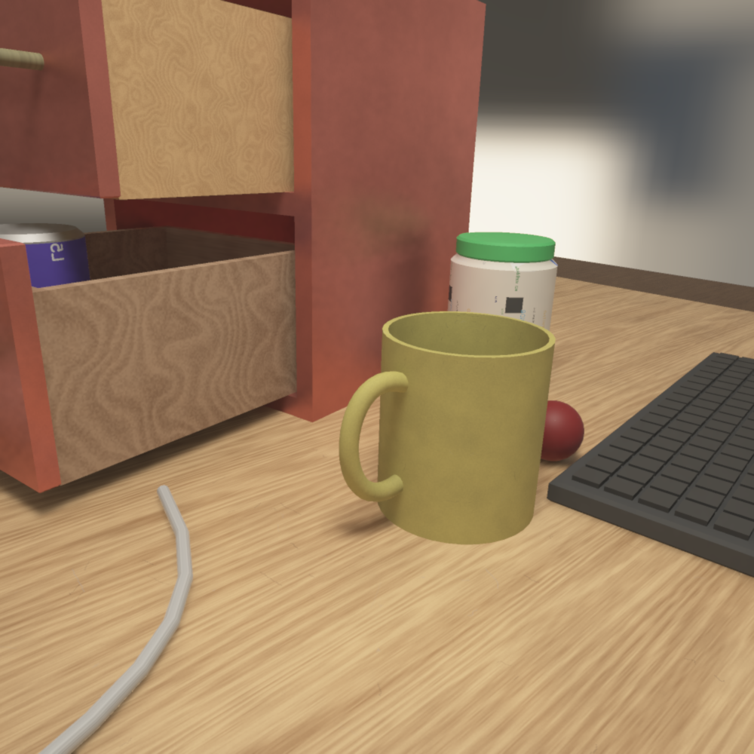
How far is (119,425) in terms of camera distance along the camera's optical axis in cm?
36.9

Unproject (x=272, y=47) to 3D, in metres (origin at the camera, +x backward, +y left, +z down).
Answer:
(-0.400, 0.065, -0.205)

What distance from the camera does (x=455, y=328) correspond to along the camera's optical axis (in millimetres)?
384

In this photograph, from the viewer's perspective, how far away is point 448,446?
316mm

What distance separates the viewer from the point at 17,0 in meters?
0.326

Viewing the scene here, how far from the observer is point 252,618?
0.276m

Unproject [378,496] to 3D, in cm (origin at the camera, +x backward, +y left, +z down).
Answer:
(-32.7, -0.1, 6.1)

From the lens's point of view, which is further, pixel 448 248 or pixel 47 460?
pixel 448 248

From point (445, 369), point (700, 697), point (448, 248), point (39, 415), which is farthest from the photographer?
point (448, 248)

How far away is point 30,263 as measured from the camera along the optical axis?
0.365 meters

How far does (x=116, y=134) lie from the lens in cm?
33.0

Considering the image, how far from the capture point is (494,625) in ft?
0.906

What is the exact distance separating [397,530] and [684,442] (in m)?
0.209

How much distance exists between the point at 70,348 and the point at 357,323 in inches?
8.53

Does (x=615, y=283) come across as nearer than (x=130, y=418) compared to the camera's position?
No

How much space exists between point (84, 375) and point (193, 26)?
200 millimetres

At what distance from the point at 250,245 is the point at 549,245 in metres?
0.238
